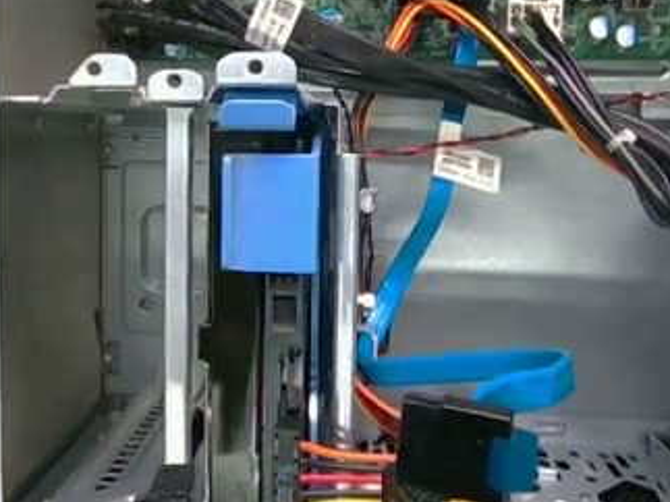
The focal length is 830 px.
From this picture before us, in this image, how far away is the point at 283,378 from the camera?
195mm

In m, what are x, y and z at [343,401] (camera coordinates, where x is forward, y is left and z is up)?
(0.199, -0.001, -0.035)

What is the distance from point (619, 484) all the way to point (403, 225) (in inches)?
4.83

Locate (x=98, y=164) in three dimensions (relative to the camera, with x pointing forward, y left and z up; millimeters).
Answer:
(326, 96, 35)

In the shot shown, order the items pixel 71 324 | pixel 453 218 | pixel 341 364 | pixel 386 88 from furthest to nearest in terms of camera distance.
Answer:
pixel 453 218 > pixel 71 324 > pixel 386 88 > pixel 341 364

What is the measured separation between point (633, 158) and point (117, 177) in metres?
0.195

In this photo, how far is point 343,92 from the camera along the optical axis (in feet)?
0.905

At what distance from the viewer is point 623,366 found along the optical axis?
1.143 ft

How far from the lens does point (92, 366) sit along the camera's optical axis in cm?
32.0

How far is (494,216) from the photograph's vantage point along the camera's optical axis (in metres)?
0.341

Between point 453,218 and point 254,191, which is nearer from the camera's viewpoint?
point 254,191

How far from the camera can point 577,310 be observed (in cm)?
34.6

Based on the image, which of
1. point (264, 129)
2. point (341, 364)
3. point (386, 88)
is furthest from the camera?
point (386, 88)

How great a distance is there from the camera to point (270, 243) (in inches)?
7.21

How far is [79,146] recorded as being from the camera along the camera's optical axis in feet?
0.987

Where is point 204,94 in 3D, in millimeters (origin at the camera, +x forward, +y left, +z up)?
(178, 29, 35)

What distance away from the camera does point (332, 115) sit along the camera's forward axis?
192mm

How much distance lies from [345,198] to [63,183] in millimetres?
131

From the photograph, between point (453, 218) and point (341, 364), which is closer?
point (341, 364)

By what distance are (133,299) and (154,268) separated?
0.016 m

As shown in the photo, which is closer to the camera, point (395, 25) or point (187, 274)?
point (187, 274)

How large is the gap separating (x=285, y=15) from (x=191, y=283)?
9.6 centimetres

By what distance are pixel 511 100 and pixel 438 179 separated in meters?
0.034
